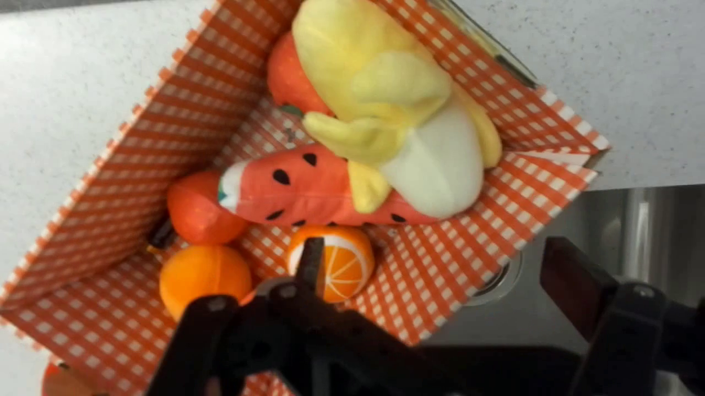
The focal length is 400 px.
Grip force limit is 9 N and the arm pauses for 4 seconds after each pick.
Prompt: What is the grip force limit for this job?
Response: 9 N

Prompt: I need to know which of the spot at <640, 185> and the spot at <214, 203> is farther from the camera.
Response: the spot at <640, 185>

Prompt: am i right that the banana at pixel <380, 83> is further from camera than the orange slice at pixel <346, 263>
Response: no

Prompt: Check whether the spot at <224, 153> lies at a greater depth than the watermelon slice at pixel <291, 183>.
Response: yes

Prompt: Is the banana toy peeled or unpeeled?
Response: Partly peeled

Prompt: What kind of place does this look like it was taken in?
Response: A counter beside a metal sink

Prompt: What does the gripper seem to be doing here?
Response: It seems to be reaching into a checked container to pick up or put down a toy fruit.

